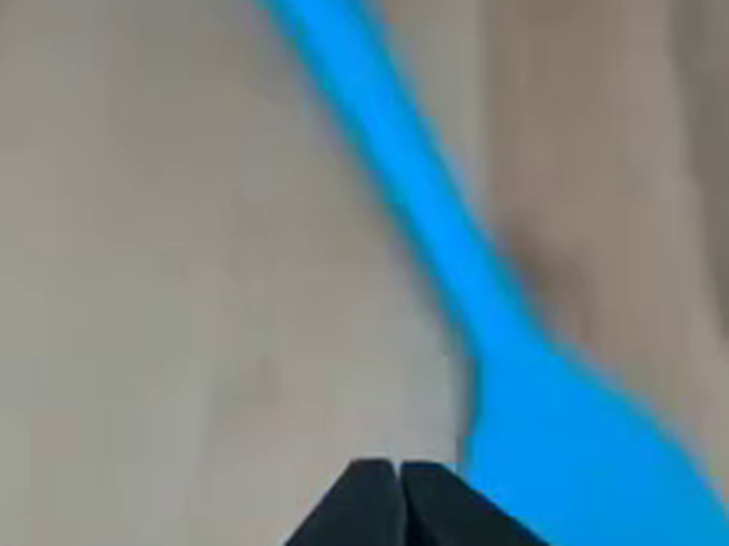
How far away from the viewer does the surface at (34, 258) sit? A rough figure will do.
It's 16 cm away.

Report the depth value at the surface at (504, 431). A rough figure will do.
I'd say 17 cm.

What depth would a depth sensor at the camera report for the surface at (600, 417)? A rough figure will do.
Maybe 17 cm.

Check which of the surface at (134, 384) and the surface at (530, 294) is farther from the camera.
The surface at (530, 294).

i need the depth for the surface at (138, 347)
A rough figure will do.
Around 16 cm.

Find the real distance, not the image one, between the surface at (34, 258) and the surface at (680, 544). A rough figure will do.
My estimate is 11 cm.

